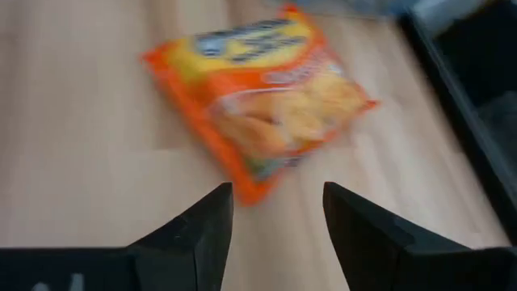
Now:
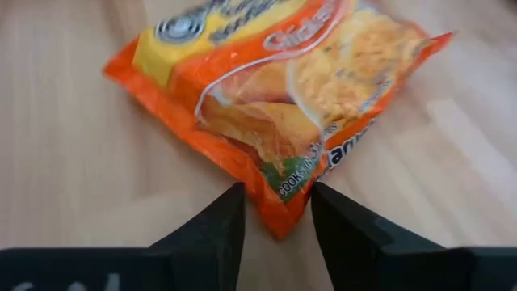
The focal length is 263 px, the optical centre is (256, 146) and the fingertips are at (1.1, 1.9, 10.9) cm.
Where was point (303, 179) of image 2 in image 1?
[272, 172]
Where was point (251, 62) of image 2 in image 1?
[254, 88]
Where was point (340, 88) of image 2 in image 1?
[308, 121]
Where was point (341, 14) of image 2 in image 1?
[318, 70]
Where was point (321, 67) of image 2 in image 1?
[299, 103]
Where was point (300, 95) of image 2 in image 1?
[281, 119]
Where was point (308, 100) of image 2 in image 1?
[285, 124]
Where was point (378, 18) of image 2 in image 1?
[340, 80]
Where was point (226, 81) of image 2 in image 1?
[235, 95]
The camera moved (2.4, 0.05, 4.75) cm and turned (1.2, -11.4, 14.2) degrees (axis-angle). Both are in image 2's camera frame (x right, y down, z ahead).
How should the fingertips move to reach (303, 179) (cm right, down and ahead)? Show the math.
Same point in image 1: (272, 172)
Lens distortion: small
Without the rotation = (272, 172) rotated by (-1.2, 11.4, -14.2) degrees = (332, 167)
Shift in x = 332 - 303 = 29 px
Pixels from centre = 332 - 256 = 76 px
Depth = (focal length * move right - pixels from centre * move ahead) / shift = (263 * 2.4 - 76 * 4.75) / 29 = (631.2 - 361) / 29 = 270.2 / 29 = 9.3 cm
Right of the camera = (x - centre x) * depth / focal length = (303 - 256) * 9.3 / 263 = 1.7 cm
Down from the camera = (y - centre y) * depth / focal length = (179 - 146) * 9.3 / 263 = 1.2 cm
From the fingertips = (right, down, depth) - fingertips = (1.7, 1.2, 9.3) - (1.1, 1.9, 10.9) = (0.6, -0.7, -1.6) cm
Between the fingers? maybe
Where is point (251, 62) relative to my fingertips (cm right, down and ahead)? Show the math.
Same point in image 1: (254, 88)
Lens distortion: small
Without the rotation = (254, 88) rotated by (-1.2, 11.4, -14.2) degrees = (293, 89)
Shift in x = 293 - 251 = 42 px
Pixels from centre = 293 - 256 = 37 px
Depth = (focal length * move right - pixels from centre * move ahead) / shift = (263 * 2.4 - 37 * 4.75) / 42 = (631.2 - 175.75) / 42 = 455.45 / 42 = 10.8 cm
Right of the camera = (x - centre x) * depth / focal length = (251 - 256) * 10.8 / 263 = -0.2 cm
Down from the camera = (y - centre y) * depth / focal length = (62 - 146) * 10.8 / 263 = -3.4 cm
From the fingertips = (right, down, depth) - fingertips = (-0.2, -3.4, 10.8) - (1.1, 1.9, 10.9) = (-1.3, -5.3, -0.1) cm
Between the fingers? no
